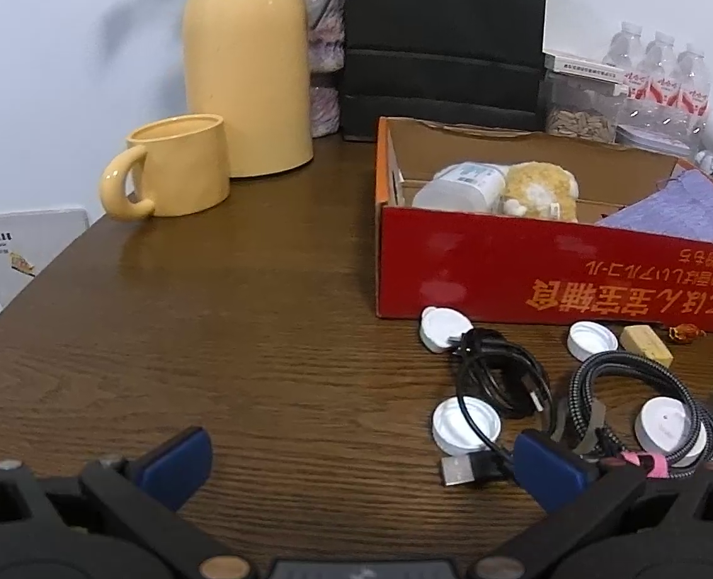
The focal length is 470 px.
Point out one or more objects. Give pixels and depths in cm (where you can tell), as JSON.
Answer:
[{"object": "yellow plush toy", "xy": [540, 189], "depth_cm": 30.1}, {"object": "thin black cable", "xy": [496, 377]}, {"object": "white bottle", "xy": [464, 182], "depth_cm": 27.8}, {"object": "yellow jug", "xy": [247, 44], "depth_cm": 41.1}, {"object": "purple cloth", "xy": [691, 220], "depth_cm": 30.3}]

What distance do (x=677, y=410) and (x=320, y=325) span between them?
204 mm

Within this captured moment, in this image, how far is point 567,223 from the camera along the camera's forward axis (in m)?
0.226

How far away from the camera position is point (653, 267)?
0.774 feet

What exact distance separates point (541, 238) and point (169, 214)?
320mm

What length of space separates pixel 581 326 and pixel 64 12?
3.094ft

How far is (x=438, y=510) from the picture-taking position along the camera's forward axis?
168mm

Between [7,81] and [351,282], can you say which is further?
[7,81]

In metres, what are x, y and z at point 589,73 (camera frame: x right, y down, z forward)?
(0.284, -0.272, 0.482)

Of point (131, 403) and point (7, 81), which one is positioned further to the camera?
point (7, 81)

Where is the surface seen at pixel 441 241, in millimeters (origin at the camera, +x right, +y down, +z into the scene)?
(44, -25, 240)

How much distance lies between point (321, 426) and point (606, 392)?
151mm

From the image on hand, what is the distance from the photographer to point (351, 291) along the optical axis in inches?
11.82

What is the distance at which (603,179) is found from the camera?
429 mm

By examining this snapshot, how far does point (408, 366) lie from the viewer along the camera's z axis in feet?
0.789

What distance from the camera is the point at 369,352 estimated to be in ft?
0.819

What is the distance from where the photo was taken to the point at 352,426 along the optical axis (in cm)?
20.6

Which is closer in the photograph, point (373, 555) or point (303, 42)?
point (373, 555)
